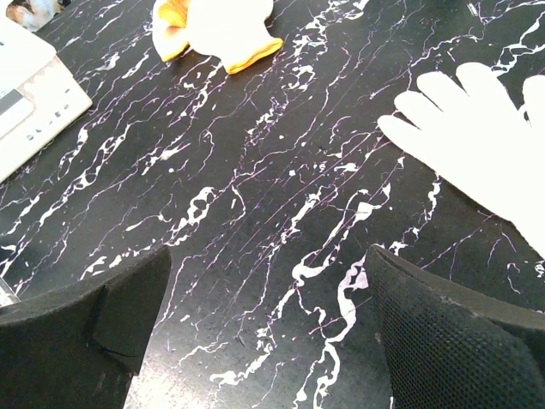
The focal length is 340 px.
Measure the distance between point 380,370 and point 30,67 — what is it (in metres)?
0.47

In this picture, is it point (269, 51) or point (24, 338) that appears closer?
point (24, 338)

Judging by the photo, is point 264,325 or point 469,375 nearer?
point 469,375

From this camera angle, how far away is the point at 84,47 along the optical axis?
54.4 centimetres

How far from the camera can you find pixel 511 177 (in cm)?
27.3

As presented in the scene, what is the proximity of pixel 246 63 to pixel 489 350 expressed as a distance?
1.370ft

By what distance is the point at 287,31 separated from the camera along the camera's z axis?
0.44 metres

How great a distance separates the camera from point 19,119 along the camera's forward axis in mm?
398

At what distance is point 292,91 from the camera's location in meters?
0.39

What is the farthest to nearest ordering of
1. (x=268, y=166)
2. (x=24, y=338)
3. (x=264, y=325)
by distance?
(x=268, y=166) > (x=264, y=325) > (x=24, y=338)

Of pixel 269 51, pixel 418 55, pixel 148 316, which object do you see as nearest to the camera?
pixel 148 316

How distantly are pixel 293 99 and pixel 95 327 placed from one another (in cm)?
33.8

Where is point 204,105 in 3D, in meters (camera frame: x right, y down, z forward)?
(-0.082, -0.120, 0.410)

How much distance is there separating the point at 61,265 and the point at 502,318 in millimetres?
385

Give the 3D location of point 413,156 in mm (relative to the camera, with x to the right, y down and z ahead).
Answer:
(130, -44, 311)

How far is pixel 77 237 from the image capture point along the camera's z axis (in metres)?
0.36

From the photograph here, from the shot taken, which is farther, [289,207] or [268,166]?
[268,166]

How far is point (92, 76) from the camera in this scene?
498mm

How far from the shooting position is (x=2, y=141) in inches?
15.68

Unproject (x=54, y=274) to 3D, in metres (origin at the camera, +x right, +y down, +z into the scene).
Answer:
(-0.222, 0.072, 0.340)

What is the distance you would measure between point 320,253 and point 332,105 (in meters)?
0.17

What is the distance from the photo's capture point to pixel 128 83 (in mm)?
468

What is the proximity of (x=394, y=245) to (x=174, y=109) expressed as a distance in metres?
0.30
